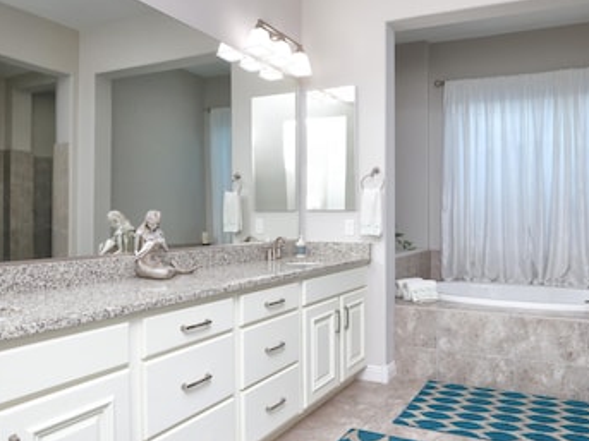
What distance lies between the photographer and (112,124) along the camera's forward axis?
230 cm

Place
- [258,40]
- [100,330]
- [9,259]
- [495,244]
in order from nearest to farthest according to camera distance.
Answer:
1. [100,330]
2. [9,259]
3. [258,40]
4. [495,244]

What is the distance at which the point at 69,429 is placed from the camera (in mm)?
1417

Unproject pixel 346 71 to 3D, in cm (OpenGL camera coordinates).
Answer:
(35, 99, -330)

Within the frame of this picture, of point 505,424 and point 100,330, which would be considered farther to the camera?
point 505,424

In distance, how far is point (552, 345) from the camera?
9.24ft

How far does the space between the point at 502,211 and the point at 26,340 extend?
12.5ft

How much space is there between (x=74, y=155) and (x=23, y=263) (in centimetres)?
48

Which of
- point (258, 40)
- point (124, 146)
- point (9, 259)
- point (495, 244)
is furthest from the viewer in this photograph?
point (495, 244)

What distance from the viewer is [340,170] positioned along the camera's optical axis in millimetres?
3306

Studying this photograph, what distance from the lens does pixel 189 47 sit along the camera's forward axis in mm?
2626

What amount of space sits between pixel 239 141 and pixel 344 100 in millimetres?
766

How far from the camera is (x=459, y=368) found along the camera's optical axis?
311 cm

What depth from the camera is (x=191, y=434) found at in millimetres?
1812

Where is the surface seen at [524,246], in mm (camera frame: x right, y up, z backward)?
(1978, -220, -4116)

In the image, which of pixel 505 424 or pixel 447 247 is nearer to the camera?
pixel 505 424

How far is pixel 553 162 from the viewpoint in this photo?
399 cm

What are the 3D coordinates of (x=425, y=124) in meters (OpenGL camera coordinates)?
(1.22, 0.89, -4.56)

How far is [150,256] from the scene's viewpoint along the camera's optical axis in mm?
2283

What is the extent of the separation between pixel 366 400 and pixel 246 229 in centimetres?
123

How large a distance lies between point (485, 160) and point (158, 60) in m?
2.94

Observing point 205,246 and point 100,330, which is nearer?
point 100,330

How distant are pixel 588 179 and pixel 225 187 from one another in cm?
294
